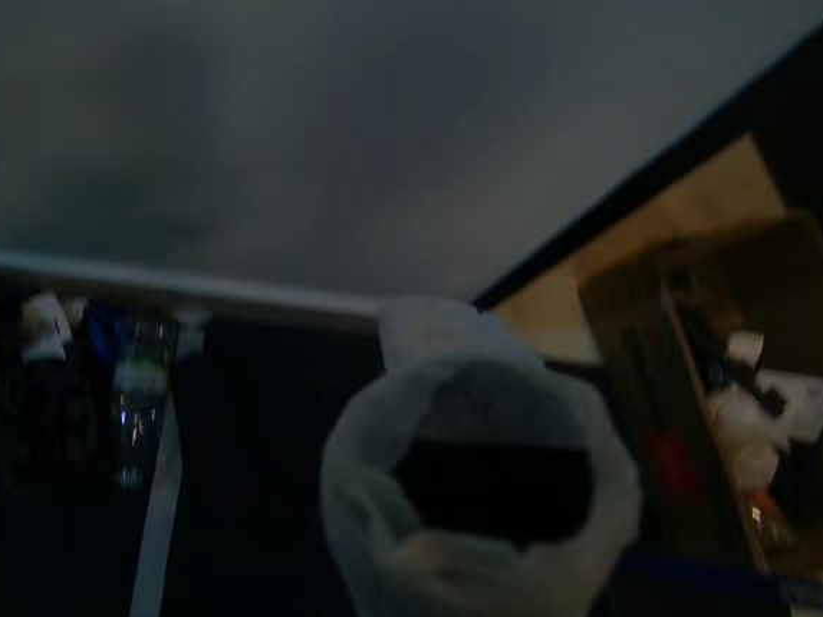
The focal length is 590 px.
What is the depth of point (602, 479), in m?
0.086
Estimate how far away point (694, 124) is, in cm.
33.1
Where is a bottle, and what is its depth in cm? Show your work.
Pixel: (142, 367)
Edges: (126, 488), (150, 317)
Size in the image = √((150 − 126)² + (488 − 317)²) = 173 px
Actual size ≈ 17.2 cm
Distance = focal length × actual size / size in the image = 590 × 17.2 / 173 = 58.7 cm
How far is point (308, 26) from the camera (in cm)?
26.7
